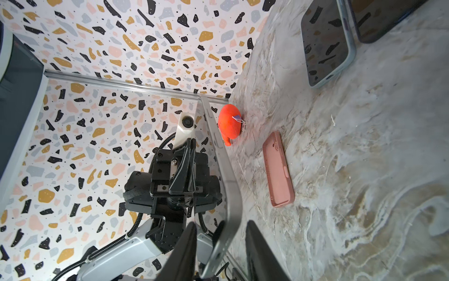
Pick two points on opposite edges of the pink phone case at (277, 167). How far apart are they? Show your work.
True size ≈ 15.3 cm
Opposite edges: (271, 133), (284, 205)
Apparent size = √((284 - 271)² + (205 - 133)²) = 73 px
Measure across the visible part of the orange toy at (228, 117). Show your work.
True size ≈ 12.4 cm
Opposite edges: (224, 106), (236, 137)
Apparent size = √((236 - 224)² + (137 - 106)²) = 33 px
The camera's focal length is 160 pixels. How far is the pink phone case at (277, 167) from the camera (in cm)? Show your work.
Depth = focal length × true size / apparent size = 160 × 15.3 / 73 = 33.5 cm
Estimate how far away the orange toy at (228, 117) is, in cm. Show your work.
Depth = focal length × true size / apparent size = 160 × 12.4 / 33 = 60.1 cm
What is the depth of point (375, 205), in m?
0.167
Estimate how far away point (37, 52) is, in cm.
69.6
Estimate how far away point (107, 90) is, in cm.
85.0
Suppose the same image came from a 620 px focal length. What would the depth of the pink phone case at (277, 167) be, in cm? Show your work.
Depth = focal length × true size / apparent size = 620 × 15.3 / 73 = 129.9 cm
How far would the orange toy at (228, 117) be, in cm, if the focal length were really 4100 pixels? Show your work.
Depth = focal length × true size / apparent size = 4100 × 12.4 / 33 = 1540.6 cm
